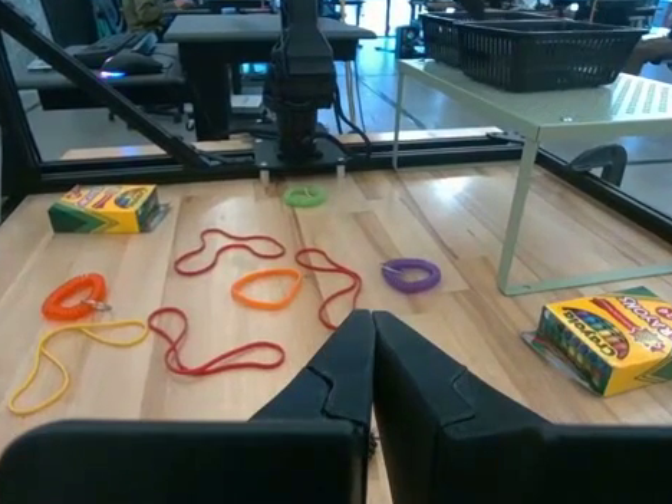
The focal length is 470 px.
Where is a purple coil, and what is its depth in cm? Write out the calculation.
Location: (397, 266)
Endpoints: (384, 276), (440, 276)
Span in the image = 440 - 384 = 56 px
Real span ~ 5.2 cm
Distance from the camera = focal length * real span / span in the image = 470 * 5.2 / 56 = 43.6 cm
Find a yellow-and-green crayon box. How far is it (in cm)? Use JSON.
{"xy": [105, 208], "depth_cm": 50.5}
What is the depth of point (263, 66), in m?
1.07
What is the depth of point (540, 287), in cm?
42.4
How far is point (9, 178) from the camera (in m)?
0.58
